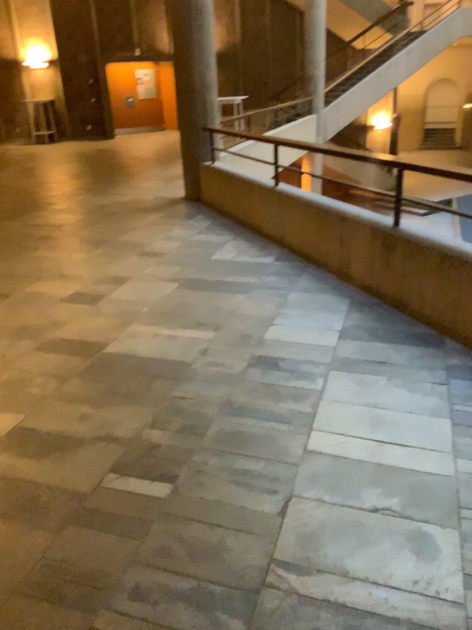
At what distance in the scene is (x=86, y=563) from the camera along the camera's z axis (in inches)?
68.5

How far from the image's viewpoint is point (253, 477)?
209cm

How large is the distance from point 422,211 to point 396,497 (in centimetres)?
211

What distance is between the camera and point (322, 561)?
1.71 metres

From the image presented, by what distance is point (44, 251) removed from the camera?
4988 millimetres

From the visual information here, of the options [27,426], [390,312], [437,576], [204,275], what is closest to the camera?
[437,576]

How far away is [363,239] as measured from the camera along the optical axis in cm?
387

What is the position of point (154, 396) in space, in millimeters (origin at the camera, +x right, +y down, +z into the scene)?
(-407, 447, 2650)

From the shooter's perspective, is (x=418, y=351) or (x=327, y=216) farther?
(x=327, y=216)

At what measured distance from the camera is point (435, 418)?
7.82 ft

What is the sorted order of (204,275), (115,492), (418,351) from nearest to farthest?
(115,492) → (418,351) → (204,275)

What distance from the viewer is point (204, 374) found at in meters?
2.83

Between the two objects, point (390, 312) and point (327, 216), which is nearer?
point (390, 312)

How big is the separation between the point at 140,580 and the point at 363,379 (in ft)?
4.97

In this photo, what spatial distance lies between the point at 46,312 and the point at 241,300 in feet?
4.52

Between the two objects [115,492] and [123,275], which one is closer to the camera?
[115,492]

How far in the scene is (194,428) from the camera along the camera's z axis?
7.86ft

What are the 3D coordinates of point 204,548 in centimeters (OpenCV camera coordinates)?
(-11, 82, 177)

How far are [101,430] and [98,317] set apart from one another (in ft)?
4.31

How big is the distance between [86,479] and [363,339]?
1.78 metres

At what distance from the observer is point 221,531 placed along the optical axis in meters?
1.84

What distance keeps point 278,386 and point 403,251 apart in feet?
4.68

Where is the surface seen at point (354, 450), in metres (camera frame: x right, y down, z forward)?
(0.50, 0.60, 2.21)
